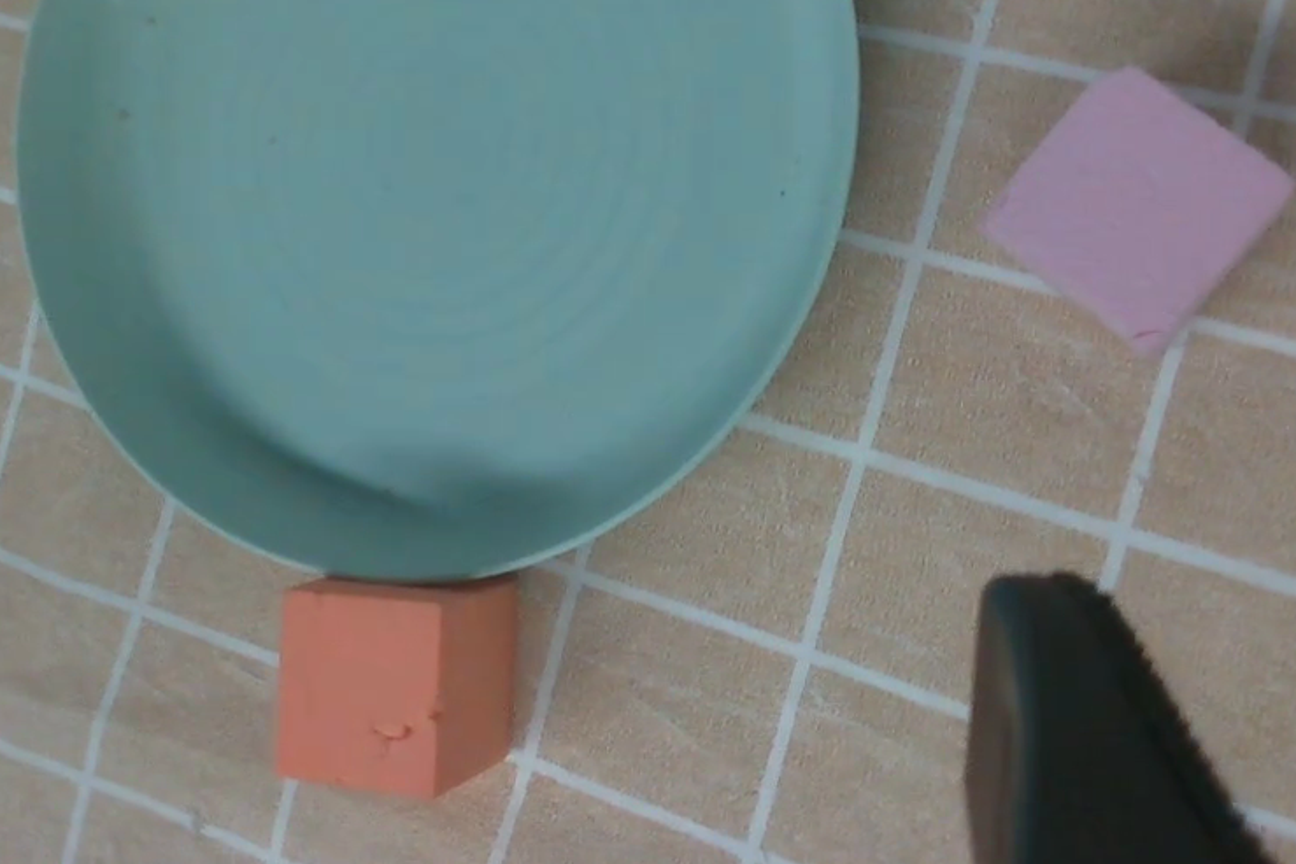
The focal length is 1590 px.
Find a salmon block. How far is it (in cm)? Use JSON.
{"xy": [393, 649], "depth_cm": 29.5}
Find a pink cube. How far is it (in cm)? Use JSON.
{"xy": [1133, 211], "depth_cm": 25.6}
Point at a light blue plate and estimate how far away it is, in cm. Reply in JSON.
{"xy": [441, 128], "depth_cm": 33.6}
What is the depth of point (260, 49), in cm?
35.2
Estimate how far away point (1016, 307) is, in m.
0.29
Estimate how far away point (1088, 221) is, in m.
0.26
